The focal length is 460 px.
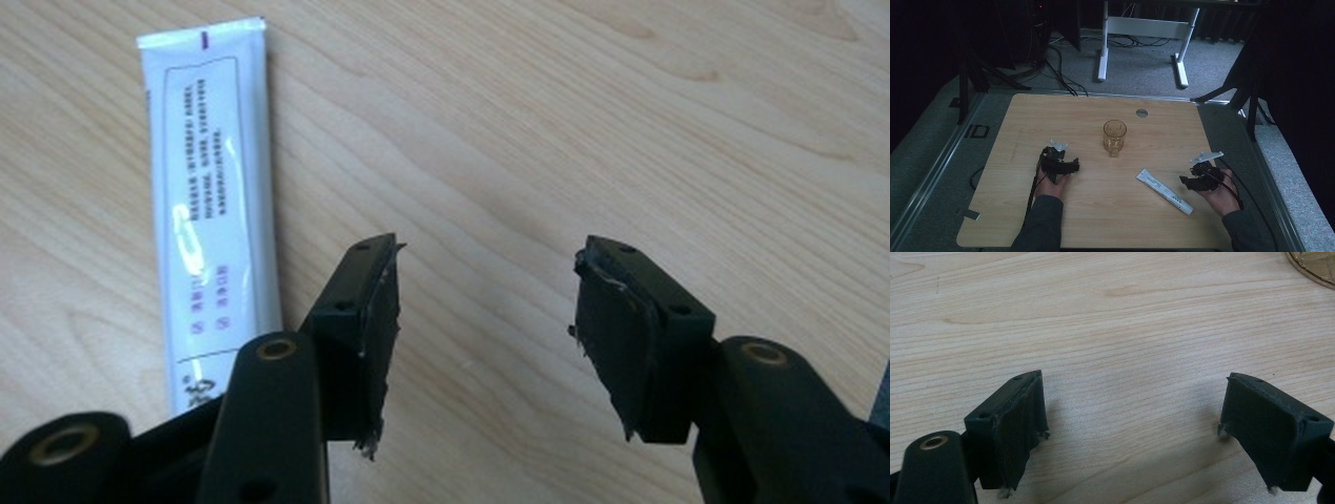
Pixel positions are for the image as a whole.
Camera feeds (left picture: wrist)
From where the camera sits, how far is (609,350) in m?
0.085

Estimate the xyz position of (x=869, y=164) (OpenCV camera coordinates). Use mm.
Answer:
(179, -36, 191)

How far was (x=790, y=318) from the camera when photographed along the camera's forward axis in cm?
16.9

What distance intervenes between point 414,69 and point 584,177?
7.9cm

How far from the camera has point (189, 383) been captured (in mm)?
120

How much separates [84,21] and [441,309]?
0.174 meters

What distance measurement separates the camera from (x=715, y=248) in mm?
174

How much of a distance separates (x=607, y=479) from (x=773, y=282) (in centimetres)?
9.9

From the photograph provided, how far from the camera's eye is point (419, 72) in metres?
0.182

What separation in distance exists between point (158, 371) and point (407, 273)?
0.278 ft

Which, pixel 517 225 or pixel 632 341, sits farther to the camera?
pixel 517 225

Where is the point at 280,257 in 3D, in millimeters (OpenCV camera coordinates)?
(-56, 2, 157)

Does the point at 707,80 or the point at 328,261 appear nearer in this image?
the point at 328,261

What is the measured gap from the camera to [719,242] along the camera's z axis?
17.5cm

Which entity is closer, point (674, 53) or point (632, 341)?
point (632, 341)

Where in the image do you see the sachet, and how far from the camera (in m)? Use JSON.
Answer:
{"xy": [215, 198], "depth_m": 0.141}

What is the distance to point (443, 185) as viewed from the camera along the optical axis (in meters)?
0.170

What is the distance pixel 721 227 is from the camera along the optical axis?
0.578ft
